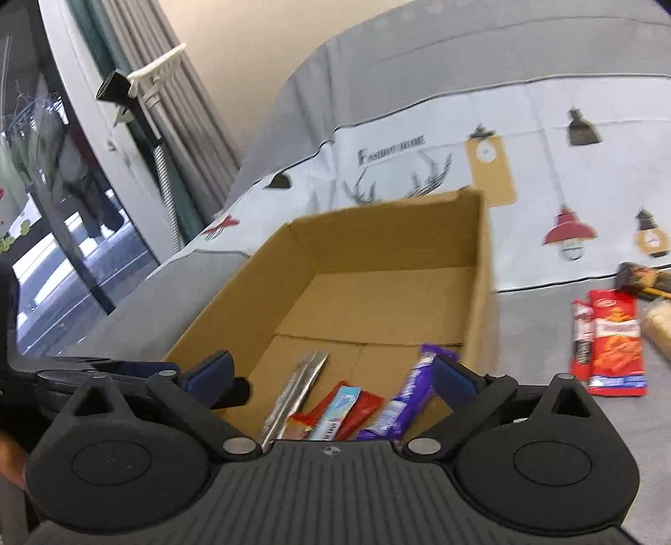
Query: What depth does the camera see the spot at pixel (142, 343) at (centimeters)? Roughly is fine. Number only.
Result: 31
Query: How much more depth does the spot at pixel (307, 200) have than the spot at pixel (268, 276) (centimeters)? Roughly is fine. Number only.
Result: 12
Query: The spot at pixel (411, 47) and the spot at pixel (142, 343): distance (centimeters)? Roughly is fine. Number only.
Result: 64
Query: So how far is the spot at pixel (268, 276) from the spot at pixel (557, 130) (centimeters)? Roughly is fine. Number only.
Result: 48
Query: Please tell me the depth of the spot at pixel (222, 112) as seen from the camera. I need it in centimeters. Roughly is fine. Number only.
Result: 94
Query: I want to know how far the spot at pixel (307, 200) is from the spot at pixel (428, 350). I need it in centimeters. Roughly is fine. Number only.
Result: 36
